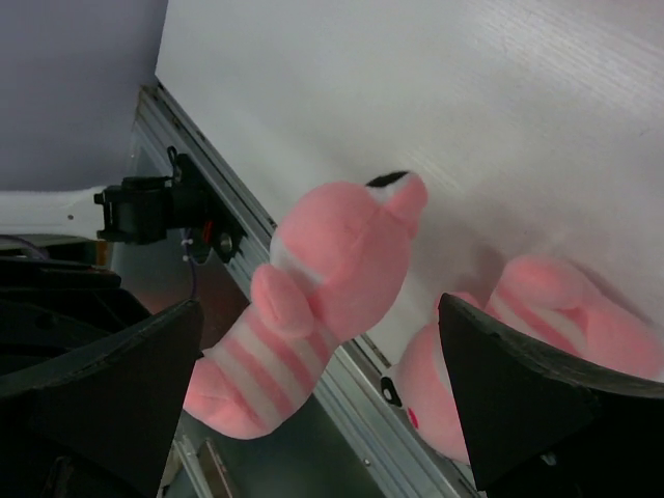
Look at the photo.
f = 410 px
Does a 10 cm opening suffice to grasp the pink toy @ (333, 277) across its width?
yep
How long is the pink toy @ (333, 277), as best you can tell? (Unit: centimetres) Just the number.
16.9
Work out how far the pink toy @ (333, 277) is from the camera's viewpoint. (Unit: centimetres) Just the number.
21.8
